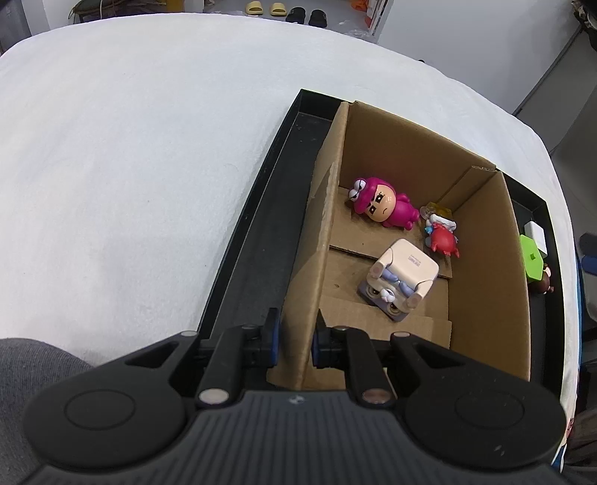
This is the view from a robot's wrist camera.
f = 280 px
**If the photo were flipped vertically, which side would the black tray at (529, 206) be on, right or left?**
Right

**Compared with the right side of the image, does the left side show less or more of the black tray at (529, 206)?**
Less

